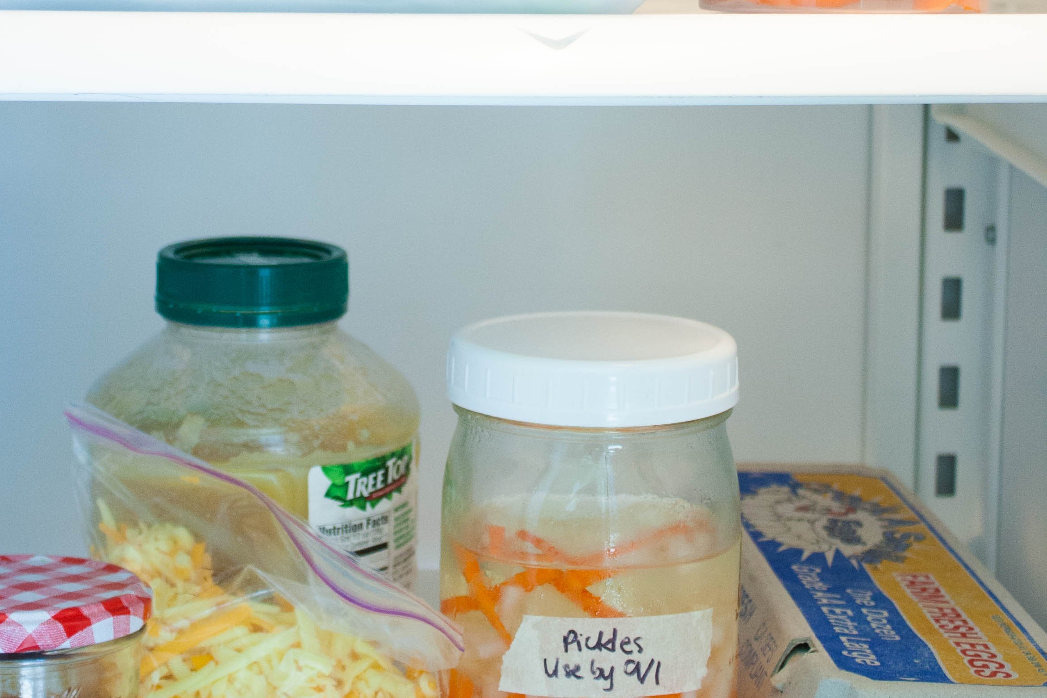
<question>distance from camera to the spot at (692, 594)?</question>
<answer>0.720 meters</answer>
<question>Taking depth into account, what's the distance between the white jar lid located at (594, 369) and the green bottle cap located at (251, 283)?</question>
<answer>0.138 meters</answer>
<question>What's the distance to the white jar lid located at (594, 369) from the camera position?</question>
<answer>0.704 meters</answer>
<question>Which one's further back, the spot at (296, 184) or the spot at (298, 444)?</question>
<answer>the spot at (296, 184)</answer>
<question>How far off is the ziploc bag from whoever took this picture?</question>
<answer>0.718 meters</answer>
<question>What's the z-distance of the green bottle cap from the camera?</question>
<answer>0.778 meters</answer>
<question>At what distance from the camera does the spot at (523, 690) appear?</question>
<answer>0.709 meters</answer>
